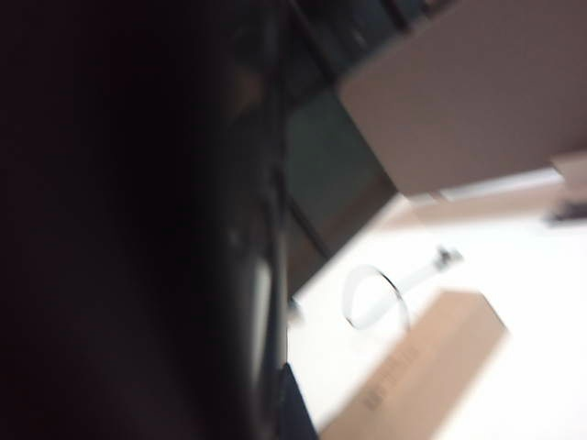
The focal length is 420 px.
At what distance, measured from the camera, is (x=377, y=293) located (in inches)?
30.66

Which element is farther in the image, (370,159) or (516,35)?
(370,159)

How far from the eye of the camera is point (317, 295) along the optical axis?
0.95 m

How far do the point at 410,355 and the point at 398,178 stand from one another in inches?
25.52

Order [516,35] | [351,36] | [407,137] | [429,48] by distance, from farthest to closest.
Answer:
[351,36] → [407,137] → [429,48] → [516,35]

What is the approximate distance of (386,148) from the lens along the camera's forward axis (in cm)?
99.6

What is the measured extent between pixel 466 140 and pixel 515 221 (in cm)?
19.2

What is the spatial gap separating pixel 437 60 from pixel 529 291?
42.3 cm

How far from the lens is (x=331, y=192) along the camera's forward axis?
3.55 metres

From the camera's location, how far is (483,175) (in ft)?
2.75

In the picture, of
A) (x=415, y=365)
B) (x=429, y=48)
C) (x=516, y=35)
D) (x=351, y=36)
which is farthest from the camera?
(x=351, y=36)

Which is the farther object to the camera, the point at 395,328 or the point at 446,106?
the point at 446,106

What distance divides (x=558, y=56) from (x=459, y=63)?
15.4cm

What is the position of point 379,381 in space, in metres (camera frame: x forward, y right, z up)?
(0.452, 0.087, -0.176)

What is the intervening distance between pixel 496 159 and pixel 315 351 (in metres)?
0.49

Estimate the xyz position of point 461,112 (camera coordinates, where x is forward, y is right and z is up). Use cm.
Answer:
(77.3, 30.1, 19.7)

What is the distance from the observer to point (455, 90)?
2.460ft

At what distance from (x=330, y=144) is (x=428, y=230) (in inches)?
109.63

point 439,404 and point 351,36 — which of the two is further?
point 351,36

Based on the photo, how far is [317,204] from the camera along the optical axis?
11.513ft

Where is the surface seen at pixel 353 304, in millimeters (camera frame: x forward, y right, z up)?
(799, 105, -165)

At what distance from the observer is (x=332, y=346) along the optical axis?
0.72m

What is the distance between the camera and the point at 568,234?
586 millimetres
